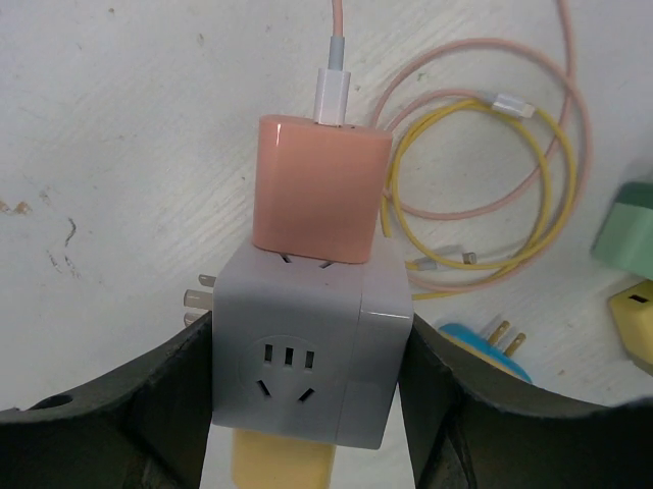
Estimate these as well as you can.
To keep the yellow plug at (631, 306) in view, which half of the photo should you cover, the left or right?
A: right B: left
B
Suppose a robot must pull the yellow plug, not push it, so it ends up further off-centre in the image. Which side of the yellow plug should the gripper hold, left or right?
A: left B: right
B
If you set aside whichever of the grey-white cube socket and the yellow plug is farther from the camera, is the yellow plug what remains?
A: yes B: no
B
